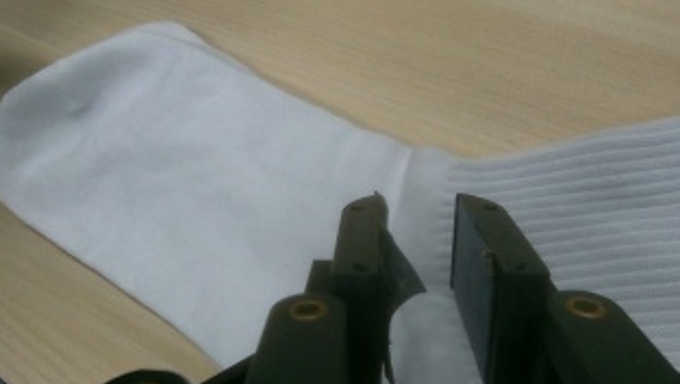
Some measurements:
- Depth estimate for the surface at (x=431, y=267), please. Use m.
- 0.143 m from the camera.
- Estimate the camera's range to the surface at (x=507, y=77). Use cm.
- It's roughly 15.6 cm from the lens.
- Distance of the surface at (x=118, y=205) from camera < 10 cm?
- no
